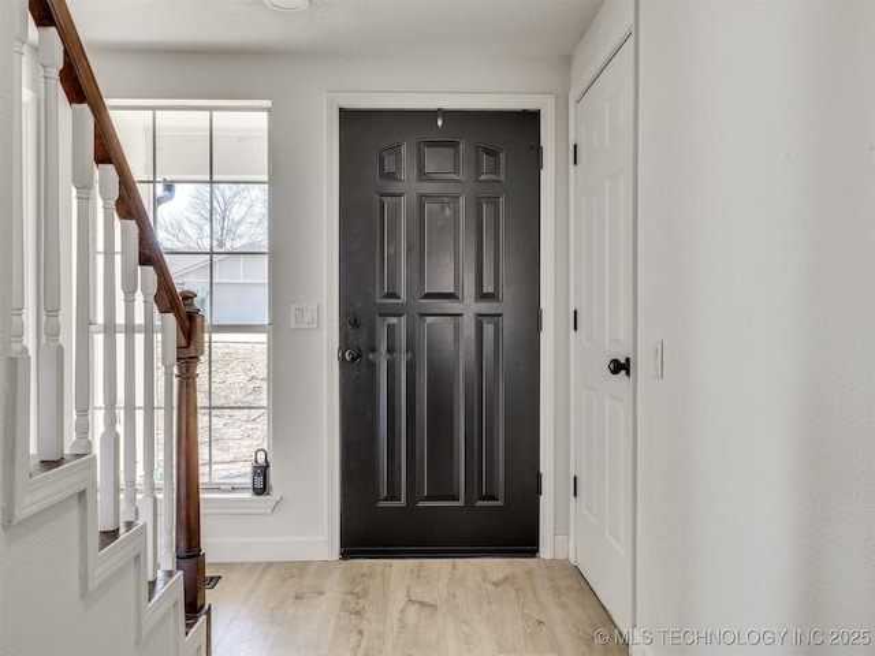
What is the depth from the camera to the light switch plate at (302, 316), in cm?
272.1
